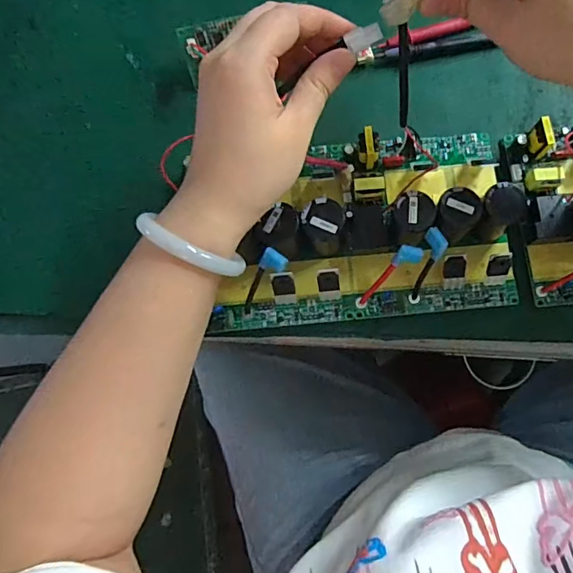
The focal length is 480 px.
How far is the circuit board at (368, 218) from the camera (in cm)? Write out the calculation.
Opposite edges: (244, 239), (525, 212)
Actual size ≈ 20.3 cm
Apparent size = √((525 − 244)² + (239 − 212)²) = 282 px
Distance from the camera = focal length × actual size / apparent size = 480 × 20.3 / 282 = 34.6 cm
